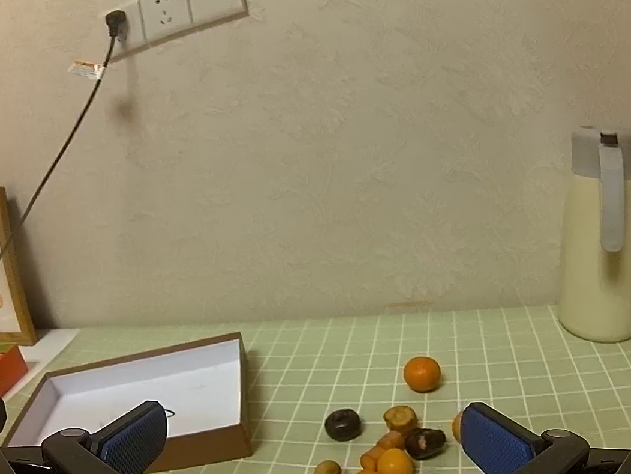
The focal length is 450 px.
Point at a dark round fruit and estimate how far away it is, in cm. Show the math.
Pixel: (343, 425)
Opposite edges: (326, 434), (359, 417)
Apparent span = sqrt((359 - 326)^2 + (434 - 417)^2) = 37 px
Physical span: about 3.9 cm
Depth = focal length * physical span / apparent span = 450 * 3.9 / 37 = 47.4 cm
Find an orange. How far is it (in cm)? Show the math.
Pixel: (422, 373)
Opposite edges: (402, 374), (442, 374)
Apparent span = 442 - 402 = 40 px
Physical span: about 4.6 cm
Depth = focal length * physical span / apparent span = 450 * 4.6 / 40 = 51.8 cm
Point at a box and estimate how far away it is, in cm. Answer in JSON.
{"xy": [202, 444], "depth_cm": 44.3}
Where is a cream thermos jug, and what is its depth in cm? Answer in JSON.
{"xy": [605, 237], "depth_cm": 41.5}
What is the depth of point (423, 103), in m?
0.569
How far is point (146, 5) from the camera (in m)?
0.569
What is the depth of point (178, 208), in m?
0.720
